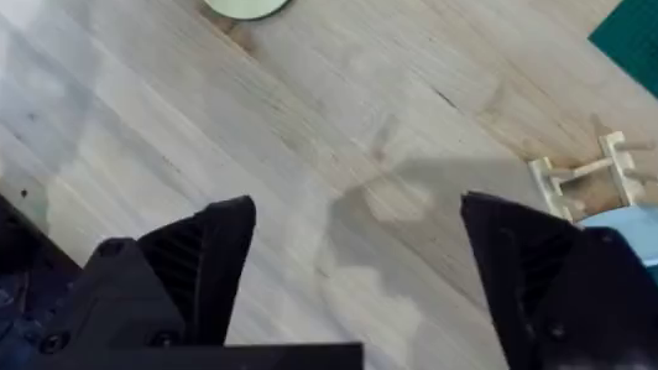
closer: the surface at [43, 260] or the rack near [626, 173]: the rack near [626, 173]
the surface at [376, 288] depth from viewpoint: 45 cm
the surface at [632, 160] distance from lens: 41 cm
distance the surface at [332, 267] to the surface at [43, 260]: 30 cm
